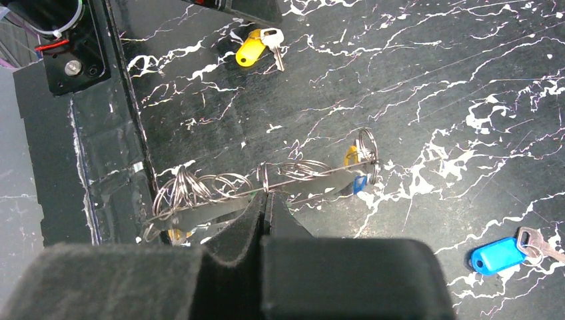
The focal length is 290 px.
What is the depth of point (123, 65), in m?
0.334
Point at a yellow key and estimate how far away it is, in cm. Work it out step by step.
Location: (252, 49)
Opposite edges: (241, 64), (260, 37)
Size in the image = √((260 − 241)² + (64 − 37)²) = 33 px
Physical size ≈ 3.5 cm
Depth = focal length × physical size / size in the image = 290 × 3.5 / 33 = 30.8 cm
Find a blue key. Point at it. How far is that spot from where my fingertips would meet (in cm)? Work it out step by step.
Where the fingertips would meet: pixel (267, 197), depth ≈ 14.9 cm
Blue key: pixel (499, 256), depth ≈ 24.3 cm
Forward = object depth − fingertip depth = 24.3 − 14.9 = 9.4 cm
Right of the fingertips ≈ 19.2 cm
Down from the fingertips ≈ 6.2 cm
Distance = √(forward² + right² + down²) = √(9.4² + 19.2² + 6.2²) = 22.3 cm
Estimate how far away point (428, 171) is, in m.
0.270
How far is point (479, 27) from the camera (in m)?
0.297
